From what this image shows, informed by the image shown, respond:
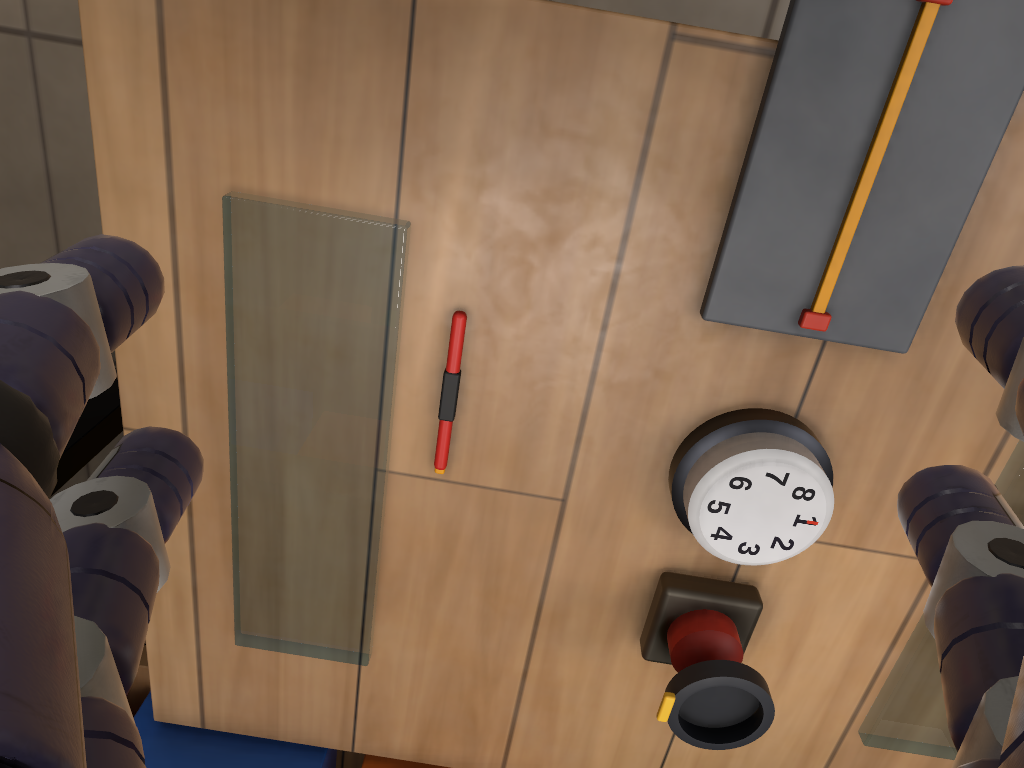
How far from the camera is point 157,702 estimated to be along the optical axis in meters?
0.696

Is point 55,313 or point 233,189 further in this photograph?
point 233,189

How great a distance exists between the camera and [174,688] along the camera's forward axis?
2.250 ft

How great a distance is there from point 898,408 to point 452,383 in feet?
1.044

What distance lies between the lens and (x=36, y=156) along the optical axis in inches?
52.40

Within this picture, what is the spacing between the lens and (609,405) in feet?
1.713

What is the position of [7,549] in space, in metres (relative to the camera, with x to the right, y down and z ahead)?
(-0.057, 0.019, 0.080)

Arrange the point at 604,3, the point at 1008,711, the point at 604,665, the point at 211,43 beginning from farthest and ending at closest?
the point at 604,3, the point at 604,665, the point at 211,43, the point at 1008,711

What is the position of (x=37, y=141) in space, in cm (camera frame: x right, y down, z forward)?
(-87.5, -44.7, 131.9)

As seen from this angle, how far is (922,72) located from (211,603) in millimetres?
661

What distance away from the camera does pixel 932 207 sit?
1.422 feet

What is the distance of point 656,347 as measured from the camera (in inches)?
19.68

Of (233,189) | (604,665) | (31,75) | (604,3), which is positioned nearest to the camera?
(233,189)

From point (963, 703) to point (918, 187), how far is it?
373 mm

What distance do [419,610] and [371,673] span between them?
0.094 meters

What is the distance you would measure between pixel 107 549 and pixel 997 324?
0.693 ft

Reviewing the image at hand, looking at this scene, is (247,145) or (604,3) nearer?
(247,145)

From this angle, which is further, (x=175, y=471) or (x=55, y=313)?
(x=175, y=471)

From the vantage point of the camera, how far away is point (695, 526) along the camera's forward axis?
20.05 inches

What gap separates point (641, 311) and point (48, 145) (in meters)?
1.318

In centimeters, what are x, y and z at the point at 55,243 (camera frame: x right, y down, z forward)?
(-89.7, -27.6, 140.5)

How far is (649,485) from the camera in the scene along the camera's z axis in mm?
551

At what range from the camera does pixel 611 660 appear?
635 millimetres
